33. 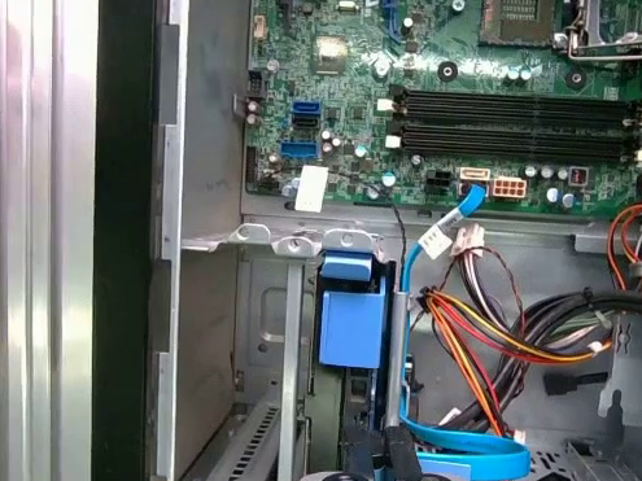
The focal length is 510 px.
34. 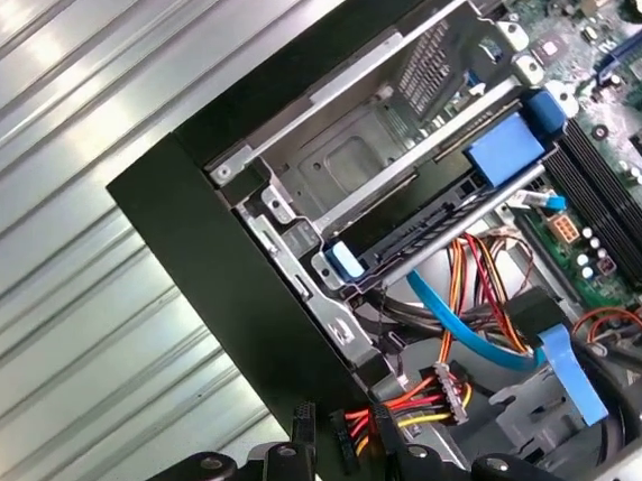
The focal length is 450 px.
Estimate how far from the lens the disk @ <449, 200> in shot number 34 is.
Approx. 19.3 cm
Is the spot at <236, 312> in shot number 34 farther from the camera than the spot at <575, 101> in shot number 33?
No
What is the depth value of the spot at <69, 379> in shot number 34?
Approx. 34.8 cm
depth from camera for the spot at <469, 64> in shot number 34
Approx. 22.2 cm
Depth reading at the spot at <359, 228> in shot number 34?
Approx. 19.3 cm
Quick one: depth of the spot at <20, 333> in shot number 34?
Approx. 35.0 cm
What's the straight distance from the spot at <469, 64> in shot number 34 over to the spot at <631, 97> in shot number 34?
Approx. 18.7 cm
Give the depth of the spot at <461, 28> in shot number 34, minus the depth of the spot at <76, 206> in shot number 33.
-15.1 cm
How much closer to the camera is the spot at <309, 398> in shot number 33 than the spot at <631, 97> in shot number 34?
14.1 cm
